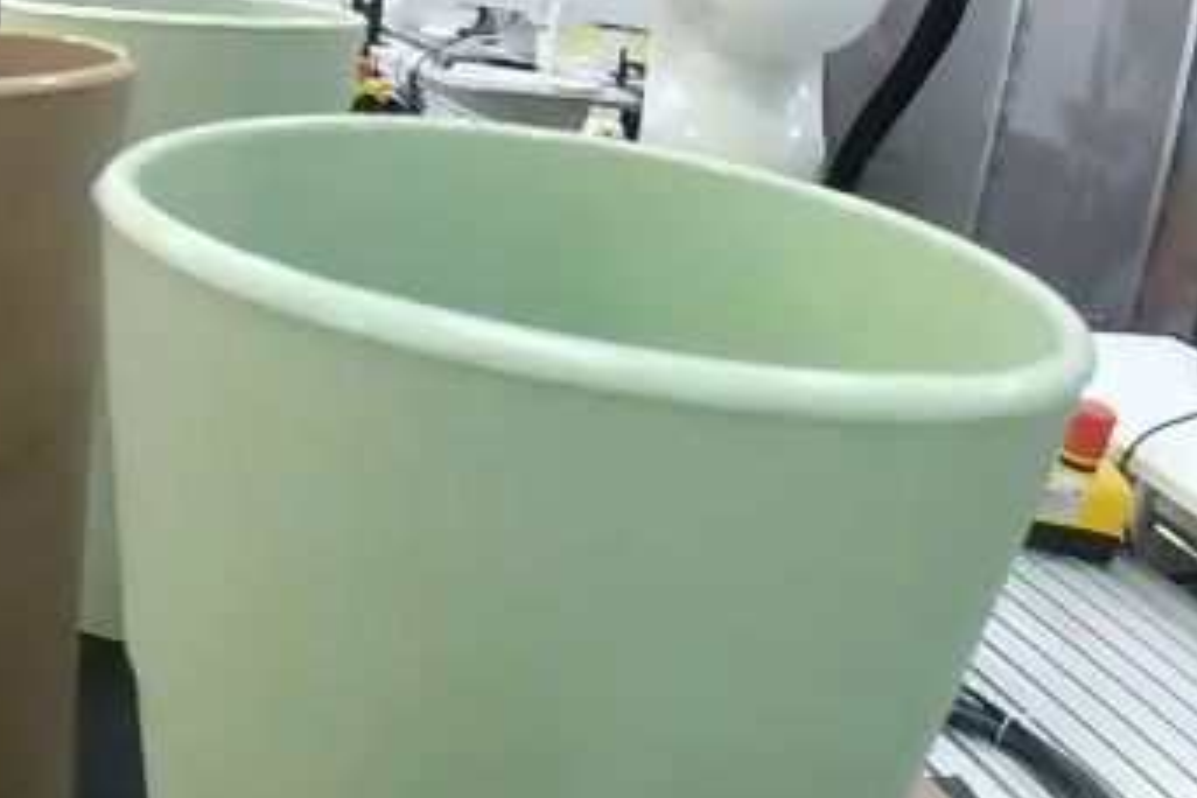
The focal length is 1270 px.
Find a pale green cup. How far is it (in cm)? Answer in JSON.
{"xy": [579, 484], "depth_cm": 7.1}
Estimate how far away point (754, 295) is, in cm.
13.6
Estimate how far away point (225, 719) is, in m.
0.091
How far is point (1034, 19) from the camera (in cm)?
274.2
